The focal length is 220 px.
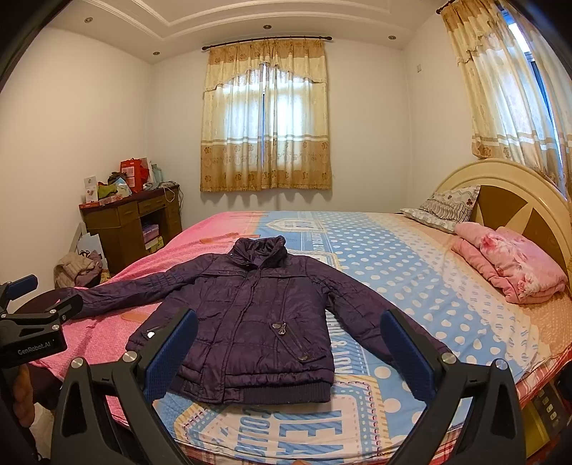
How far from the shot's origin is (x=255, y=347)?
37.3 centimetres

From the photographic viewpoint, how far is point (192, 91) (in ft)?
6.41

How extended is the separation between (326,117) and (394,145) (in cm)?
83.8

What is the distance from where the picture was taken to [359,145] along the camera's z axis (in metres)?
2.13

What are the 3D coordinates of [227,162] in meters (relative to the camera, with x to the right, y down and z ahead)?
(-0.666, -0.905, 2.206)

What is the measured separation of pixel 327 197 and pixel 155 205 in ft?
5.97

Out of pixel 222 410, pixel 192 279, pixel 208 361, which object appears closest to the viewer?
pixel 222 410

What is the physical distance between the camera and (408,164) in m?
2.16

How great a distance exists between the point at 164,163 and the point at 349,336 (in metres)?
2.73

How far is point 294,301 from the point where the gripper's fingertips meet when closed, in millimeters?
386

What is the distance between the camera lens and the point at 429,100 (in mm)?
1501

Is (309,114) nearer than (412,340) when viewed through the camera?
No

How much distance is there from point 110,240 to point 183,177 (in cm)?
120.8

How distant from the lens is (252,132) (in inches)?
82.69

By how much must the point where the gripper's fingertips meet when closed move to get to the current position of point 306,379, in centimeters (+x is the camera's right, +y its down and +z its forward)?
(2.9, 18.4, 18.6)

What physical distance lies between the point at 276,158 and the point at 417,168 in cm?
155.7

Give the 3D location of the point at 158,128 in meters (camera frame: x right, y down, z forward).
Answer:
(-1.608, -1.460, 2.091)

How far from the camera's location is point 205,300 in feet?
1.65

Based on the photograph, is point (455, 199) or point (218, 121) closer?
point (455, 199)

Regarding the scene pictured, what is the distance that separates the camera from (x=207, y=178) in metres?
2.26

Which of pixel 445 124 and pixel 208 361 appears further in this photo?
pixel 445 124

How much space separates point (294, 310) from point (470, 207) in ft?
4.60

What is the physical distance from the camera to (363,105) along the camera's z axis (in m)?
1.98

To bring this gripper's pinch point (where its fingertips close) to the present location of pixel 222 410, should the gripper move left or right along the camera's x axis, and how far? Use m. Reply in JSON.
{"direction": "left", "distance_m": 0.106}

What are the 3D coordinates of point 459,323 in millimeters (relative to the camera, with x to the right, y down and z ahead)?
(446, 201, 420)

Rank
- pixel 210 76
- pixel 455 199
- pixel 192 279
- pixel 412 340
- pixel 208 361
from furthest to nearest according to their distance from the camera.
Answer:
pixel 210 76 → pixel 455 199 → pixel 192 279 → pixel 208 361 → pixel 412 340

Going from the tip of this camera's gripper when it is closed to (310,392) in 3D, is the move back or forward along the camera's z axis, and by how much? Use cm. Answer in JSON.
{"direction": "forward", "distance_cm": 16.6}
